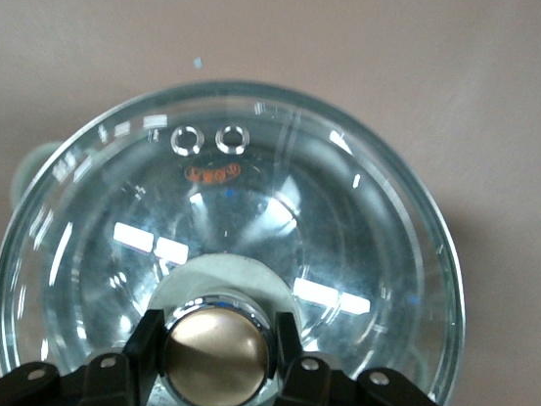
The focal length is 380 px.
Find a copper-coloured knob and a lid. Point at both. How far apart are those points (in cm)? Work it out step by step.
Copper-coloured knob: pixel (217, 356), depth ≈ 13.4 cm
Lid: pixel (249, 207), depth ≈ 18.6 cm
Gap across the image ≈ 5.3 cm
Depth gap = 18.6 - 13.4 = 5.2 cm
Distance = √(gap across the image² + depth gap²) = √(5.3² + 5.2²) = 7.4 cm
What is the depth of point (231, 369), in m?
0.133
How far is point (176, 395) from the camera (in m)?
0.133
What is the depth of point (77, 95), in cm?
33.6
